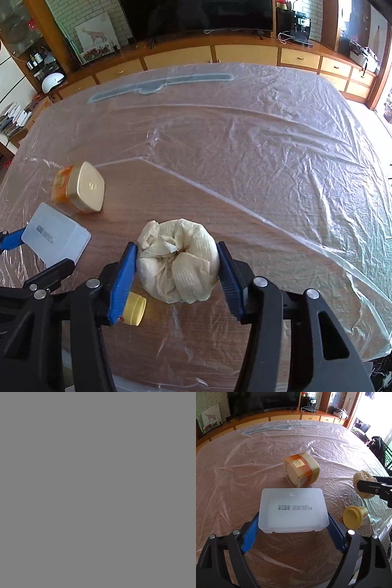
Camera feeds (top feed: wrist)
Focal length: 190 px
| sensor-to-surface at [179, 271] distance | 95 mm |
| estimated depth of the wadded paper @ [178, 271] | 95 mm |
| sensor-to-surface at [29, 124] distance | 1032 mm |
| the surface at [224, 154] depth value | 180 mm |
